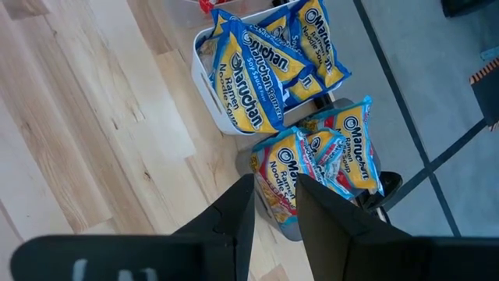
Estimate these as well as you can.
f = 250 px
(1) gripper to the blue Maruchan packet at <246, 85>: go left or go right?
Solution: left
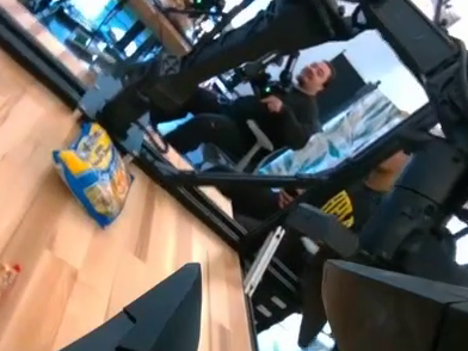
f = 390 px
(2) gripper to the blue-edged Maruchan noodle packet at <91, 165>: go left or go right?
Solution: left
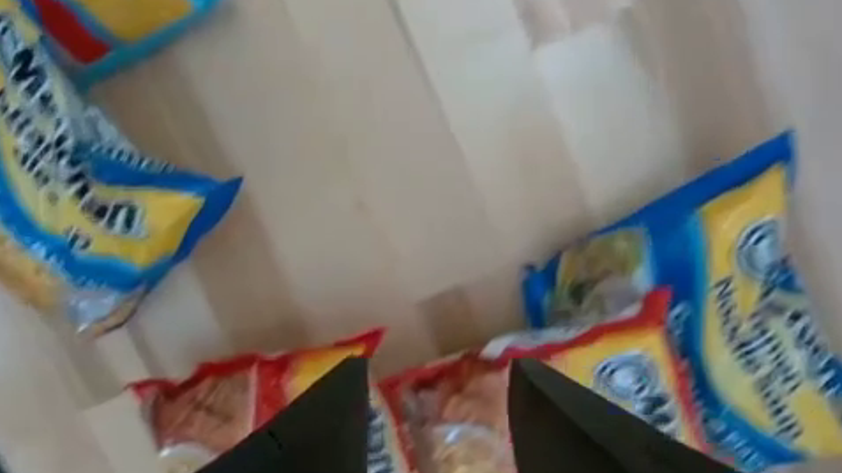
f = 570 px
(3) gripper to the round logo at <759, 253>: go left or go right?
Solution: right
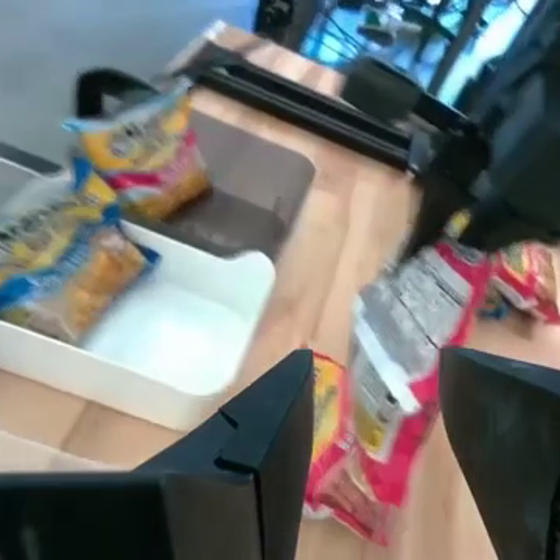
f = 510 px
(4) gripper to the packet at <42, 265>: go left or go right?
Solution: left
